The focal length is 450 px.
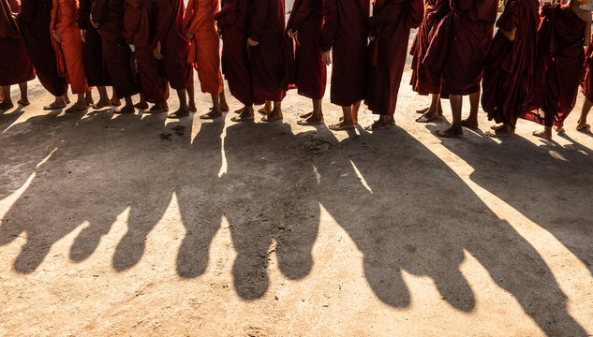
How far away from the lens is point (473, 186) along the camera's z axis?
3.95m

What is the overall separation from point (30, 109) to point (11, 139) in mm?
1205

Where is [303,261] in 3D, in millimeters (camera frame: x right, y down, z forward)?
(51, 636, 3074)

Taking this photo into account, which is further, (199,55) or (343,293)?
(199,55)

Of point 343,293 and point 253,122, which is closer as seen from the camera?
point 343,293

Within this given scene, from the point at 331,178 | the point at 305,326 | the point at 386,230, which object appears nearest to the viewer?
the point at 305,326

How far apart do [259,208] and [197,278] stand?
920mm

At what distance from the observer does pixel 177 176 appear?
14.1 ft

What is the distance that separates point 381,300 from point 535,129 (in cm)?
357

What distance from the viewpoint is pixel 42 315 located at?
8.71 ft

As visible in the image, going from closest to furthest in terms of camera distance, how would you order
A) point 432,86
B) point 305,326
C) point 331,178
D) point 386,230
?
point 305,326
point 386,230
point 331,178
point 432,86

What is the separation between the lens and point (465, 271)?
9.59 feet

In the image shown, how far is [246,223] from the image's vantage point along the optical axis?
3.51 m

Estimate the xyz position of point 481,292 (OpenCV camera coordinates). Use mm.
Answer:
(1130, 756, 2746)

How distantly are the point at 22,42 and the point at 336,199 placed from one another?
16.2 feet

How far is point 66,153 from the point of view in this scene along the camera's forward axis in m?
4.88

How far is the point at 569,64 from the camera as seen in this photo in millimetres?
4633

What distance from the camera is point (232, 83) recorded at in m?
5.54

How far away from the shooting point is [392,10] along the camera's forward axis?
4.74 metres

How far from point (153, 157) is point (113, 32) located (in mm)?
1927

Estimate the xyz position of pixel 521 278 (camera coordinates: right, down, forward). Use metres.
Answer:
(1.42, 0.70, 2.85)

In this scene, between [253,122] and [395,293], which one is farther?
[253,122]

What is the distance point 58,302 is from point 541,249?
3.18 meters
